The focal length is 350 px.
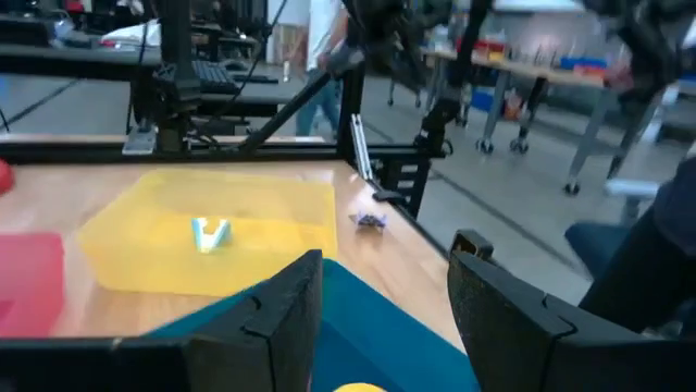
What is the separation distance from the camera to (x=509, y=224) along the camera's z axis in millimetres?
2569

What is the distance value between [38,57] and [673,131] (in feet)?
17.535

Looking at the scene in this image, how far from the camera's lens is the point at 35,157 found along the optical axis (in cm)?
60.2

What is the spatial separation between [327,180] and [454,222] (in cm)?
195.6

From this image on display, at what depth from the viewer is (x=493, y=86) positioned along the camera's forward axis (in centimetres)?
455.4

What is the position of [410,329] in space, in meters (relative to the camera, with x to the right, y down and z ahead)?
(0.049, 0.106, 0.289)

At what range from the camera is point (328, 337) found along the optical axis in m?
0.345

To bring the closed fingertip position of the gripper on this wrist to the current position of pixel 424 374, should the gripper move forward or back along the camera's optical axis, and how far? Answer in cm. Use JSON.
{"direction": "forward", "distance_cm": 17.8}

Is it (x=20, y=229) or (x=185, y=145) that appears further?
(x=185, y=145)

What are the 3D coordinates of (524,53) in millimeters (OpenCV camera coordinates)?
(1862, -1560, 3741)

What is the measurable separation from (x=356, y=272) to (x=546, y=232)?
2.519 m

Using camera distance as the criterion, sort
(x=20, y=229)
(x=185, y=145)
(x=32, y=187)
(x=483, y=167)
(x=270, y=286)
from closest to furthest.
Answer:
(x=270, y=286) < (x=20, y=229) < (x=32, y=187) < (x=185, y=145) < (x=483, y=167)

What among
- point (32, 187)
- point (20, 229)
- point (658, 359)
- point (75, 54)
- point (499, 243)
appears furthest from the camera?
point (499, 243)

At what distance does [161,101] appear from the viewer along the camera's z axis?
0.636 metres

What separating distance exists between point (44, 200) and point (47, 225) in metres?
0.080

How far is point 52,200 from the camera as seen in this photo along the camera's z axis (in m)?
0.508

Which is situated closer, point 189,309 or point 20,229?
point 189,309

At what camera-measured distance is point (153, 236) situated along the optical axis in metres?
0.458

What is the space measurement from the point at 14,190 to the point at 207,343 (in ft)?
2.242

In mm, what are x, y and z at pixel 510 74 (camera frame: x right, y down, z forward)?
(1810, -1417, 3965)

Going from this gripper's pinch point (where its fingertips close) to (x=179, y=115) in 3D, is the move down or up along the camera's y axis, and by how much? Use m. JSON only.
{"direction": "up", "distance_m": 0.179}

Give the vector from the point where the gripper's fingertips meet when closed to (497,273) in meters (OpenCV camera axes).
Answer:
(0.026, -0.001, -0.023)

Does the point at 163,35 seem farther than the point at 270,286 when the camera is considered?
Yes

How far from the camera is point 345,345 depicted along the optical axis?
0.338 meters

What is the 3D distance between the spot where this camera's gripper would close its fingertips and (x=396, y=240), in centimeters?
42.6

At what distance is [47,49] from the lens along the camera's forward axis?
79.7 centimetres

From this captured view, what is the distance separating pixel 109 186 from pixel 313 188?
341 mm
